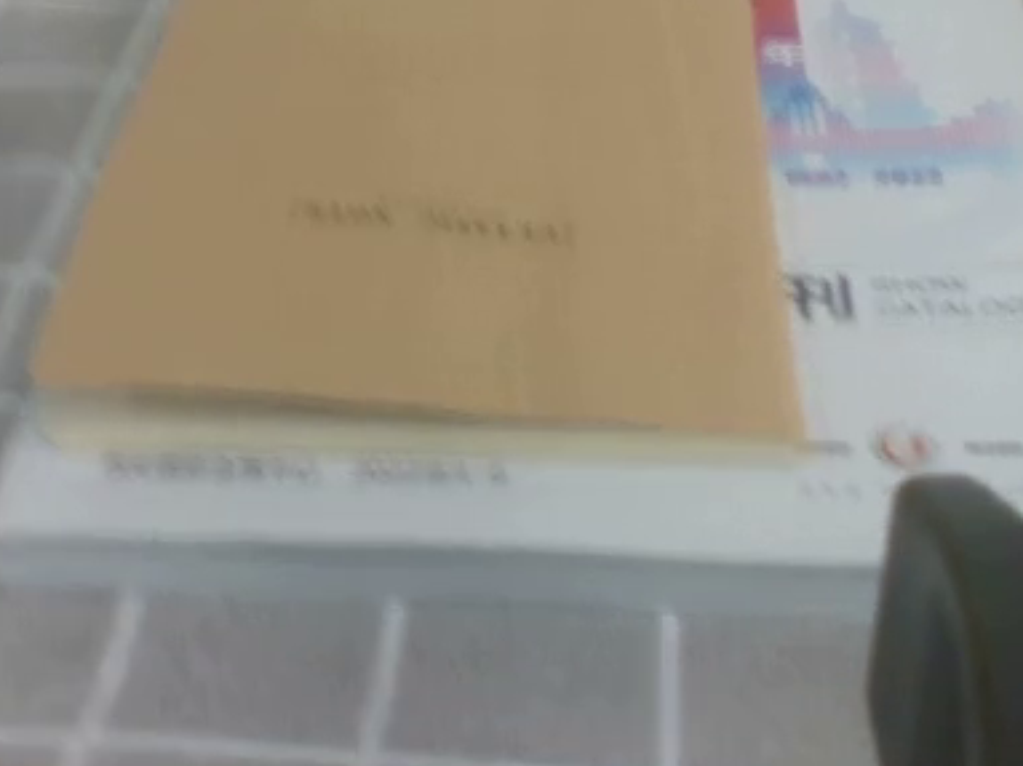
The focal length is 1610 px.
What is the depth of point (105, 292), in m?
0.319
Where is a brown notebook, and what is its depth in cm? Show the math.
Pixel: (436, 166)
Edges: (126, 126), (766, 161)
Size in the image = sqrt((766 - 126)^2 + (161 - 126)^2) = 641 px
Real size ≈ 14.2 cm
Distance from the camera = focal length * real size / size in the image = 1610 * 14.2 / 641 = 35.7 cm
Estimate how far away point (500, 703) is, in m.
0.274
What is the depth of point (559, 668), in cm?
27.8
